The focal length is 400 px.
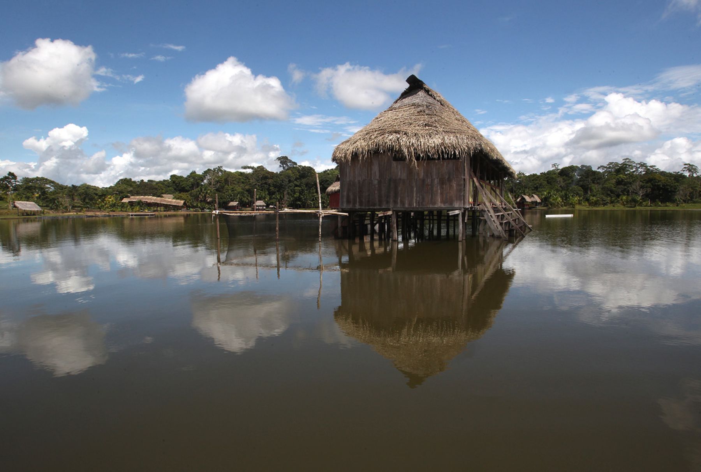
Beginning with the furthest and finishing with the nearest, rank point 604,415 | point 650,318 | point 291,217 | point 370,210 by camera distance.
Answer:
point 291,217 > point 370,210 > point 650,318 > point 604,415

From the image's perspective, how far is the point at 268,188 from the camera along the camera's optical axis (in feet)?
190

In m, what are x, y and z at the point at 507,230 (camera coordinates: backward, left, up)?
(-19.59, -7.71, 0.26)

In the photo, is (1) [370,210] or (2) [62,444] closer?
(2) [62,444]

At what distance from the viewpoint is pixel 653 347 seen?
4.90m

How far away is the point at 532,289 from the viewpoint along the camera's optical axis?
7.92 m

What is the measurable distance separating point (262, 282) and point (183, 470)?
6.08m

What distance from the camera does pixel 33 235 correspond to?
21.0m

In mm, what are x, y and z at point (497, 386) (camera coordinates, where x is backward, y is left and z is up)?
(-3986, -1468, -1503)

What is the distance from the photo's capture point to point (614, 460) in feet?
9.57

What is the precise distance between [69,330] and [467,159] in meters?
12.6

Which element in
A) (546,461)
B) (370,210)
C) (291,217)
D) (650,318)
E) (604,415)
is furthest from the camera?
(291,217)

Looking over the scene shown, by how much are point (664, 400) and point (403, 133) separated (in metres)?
11.4

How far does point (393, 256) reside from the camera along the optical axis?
41.1 ft

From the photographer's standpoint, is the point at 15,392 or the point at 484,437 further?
the point at 15,392

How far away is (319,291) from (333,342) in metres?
2.93

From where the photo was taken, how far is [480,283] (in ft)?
28.1

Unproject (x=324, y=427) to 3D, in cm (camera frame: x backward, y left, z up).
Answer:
(-336, 21, -162)

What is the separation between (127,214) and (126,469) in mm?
54765

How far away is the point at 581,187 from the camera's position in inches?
2458

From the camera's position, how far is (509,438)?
3.19 metres

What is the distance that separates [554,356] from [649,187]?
6240 cm

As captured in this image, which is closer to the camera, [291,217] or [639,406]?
[639,406]
